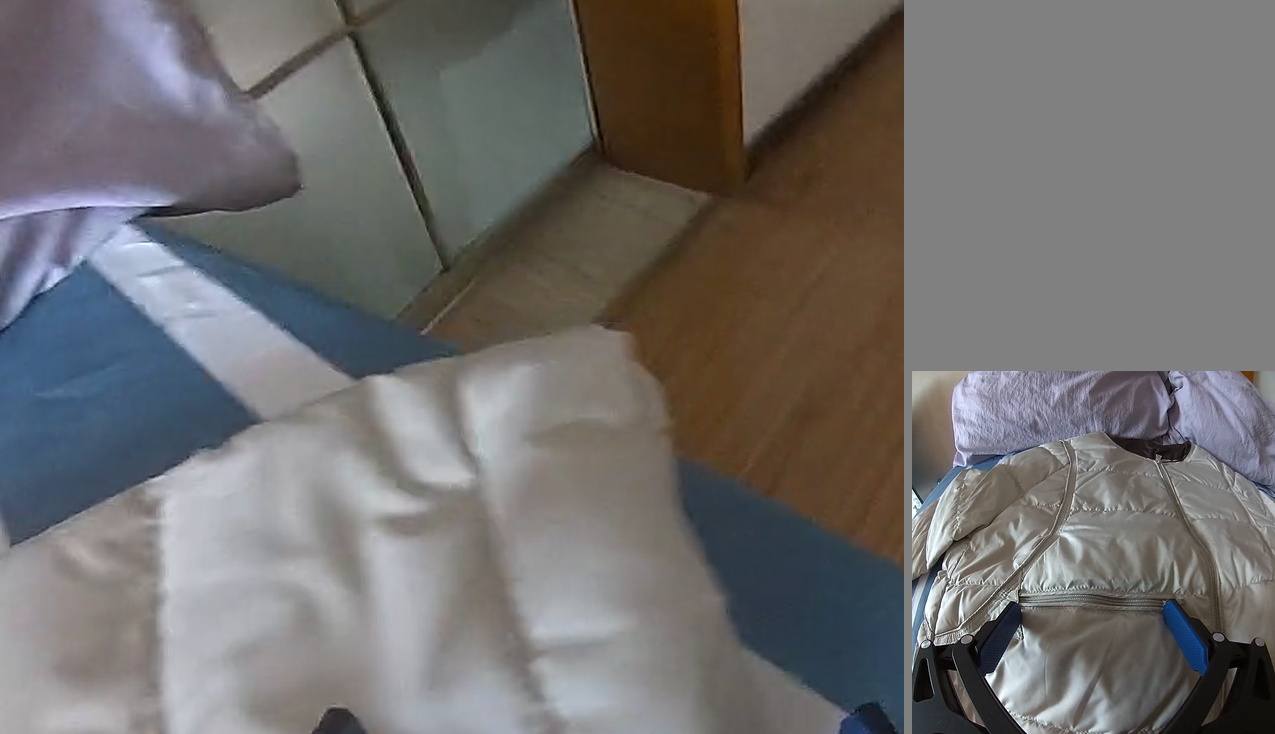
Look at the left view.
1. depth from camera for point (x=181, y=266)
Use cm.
roughly 30.6 cm
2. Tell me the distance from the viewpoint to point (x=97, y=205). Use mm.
roughly 358 mm
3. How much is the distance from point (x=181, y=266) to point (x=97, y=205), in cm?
roughly 9.9 cm
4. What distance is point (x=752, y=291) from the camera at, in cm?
roughly 109.3 cm
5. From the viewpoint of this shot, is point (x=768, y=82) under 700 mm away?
no
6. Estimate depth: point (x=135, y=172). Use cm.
roughly 37.0 cm
